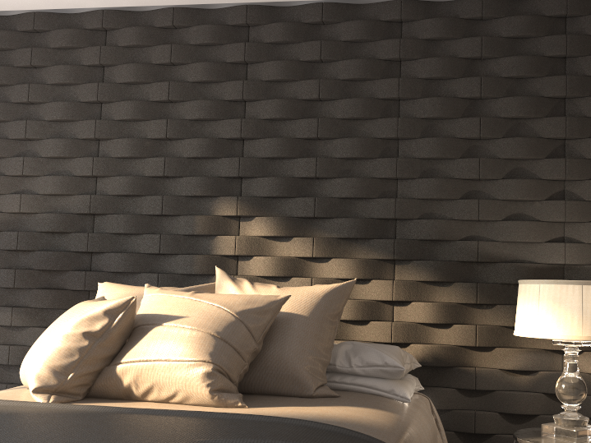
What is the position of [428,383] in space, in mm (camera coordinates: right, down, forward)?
(631, 769, 3380)

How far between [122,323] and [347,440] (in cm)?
103

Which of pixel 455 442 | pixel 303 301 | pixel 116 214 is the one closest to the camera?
pixel 303 301

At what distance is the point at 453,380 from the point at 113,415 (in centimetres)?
171

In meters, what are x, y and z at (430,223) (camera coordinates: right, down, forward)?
(0.65, 0.01, 3.42)

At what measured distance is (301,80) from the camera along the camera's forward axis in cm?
369

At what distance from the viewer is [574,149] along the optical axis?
3316mm

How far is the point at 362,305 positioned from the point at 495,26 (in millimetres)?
1508

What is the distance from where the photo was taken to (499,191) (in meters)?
3.37

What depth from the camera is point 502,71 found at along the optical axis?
135 inches

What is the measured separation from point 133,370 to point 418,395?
1297mm

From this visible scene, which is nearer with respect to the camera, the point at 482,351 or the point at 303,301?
the point at 303,301

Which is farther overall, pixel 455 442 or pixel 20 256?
pixel 20 256

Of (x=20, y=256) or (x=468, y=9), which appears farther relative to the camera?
(x=20, y=256)

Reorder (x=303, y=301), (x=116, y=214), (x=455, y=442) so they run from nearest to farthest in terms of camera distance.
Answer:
(x=303, y=301) → (x=455, y=442) → (x=116, y=214)

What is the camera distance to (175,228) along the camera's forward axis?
379cm

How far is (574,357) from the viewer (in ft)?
9.25

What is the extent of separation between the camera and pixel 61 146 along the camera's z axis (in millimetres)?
3964

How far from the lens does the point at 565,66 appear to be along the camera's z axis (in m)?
3.38

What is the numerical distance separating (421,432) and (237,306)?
827mm

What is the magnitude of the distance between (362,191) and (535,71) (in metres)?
1.01

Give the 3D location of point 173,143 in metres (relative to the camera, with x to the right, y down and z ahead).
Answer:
(-0.63, -0.41, 3.85)

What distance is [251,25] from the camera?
12.5ft
